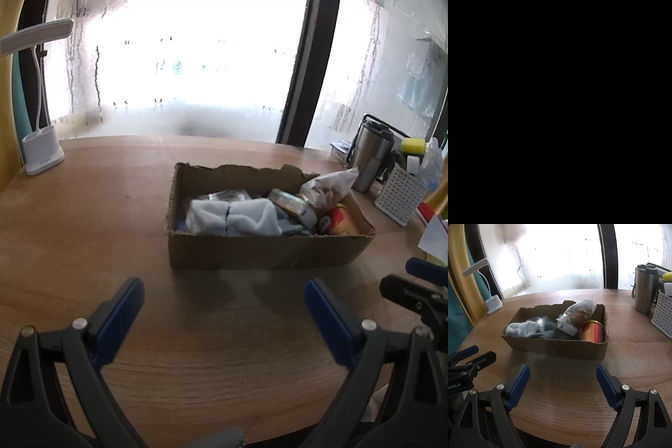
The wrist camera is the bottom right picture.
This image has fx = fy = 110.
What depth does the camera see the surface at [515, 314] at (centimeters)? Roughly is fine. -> The surface at [515, 314] sits about 31 cm away.
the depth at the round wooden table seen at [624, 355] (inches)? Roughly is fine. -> It's 8 in away.
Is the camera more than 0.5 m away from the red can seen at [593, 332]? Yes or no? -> No
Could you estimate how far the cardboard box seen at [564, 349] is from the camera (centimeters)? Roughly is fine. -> The cardboard box seen at [564, 349] sits about 21 cm away.
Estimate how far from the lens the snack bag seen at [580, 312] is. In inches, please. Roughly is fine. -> Roughly 9 in.
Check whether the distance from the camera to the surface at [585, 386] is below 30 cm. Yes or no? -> Yes
